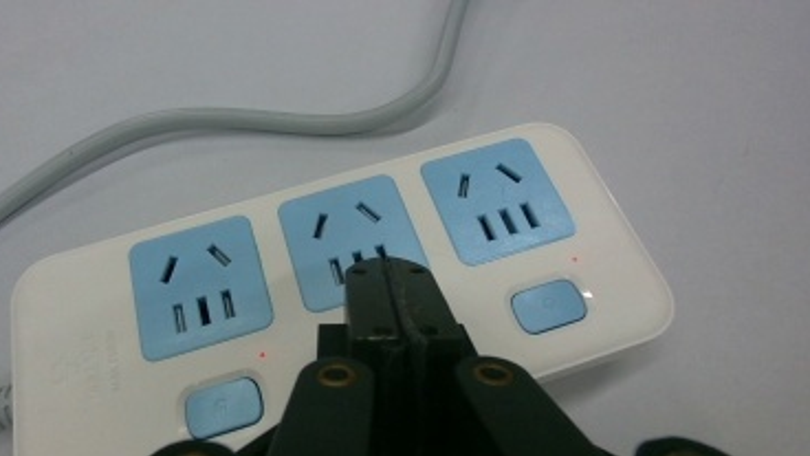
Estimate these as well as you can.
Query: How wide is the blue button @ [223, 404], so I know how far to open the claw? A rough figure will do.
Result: 1 cm
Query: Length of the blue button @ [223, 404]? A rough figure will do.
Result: 2 cm
